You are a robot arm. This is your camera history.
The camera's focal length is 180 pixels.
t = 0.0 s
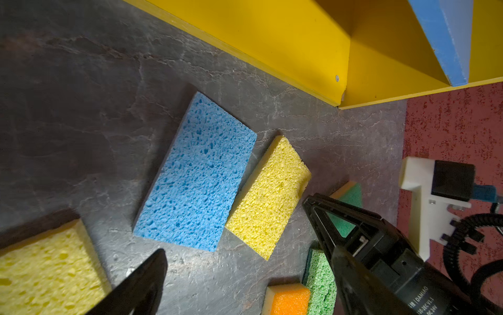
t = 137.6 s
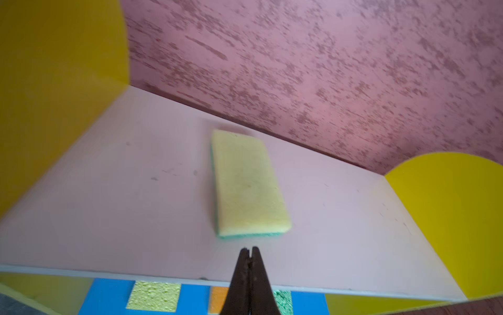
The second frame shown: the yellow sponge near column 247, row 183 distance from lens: 182 millimeters
